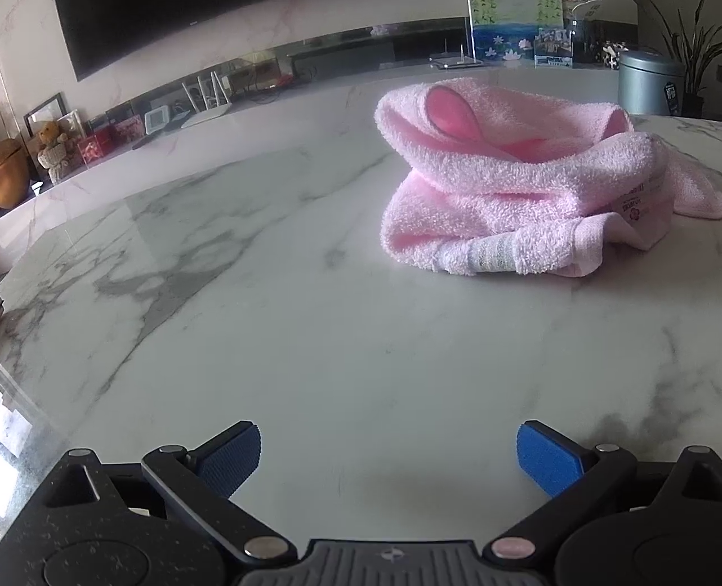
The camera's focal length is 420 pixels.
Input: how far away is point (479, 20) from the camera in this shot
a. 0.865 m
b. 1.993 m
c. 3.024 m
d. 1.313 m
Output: d
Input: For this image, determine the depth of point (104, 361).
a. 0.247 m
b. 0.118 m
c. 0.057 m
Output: a
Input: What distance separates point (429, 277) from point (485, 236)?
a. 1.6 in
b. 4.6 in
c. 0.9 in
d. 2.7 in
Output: a
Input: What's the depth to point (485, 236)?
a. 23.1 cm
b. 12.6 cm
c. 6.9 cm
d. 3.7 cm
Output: a
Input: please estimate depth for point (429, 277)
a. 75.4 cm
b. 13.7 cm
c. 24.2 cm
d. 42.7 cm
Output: c
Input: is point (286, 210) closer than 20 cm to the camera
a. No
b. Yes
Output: a
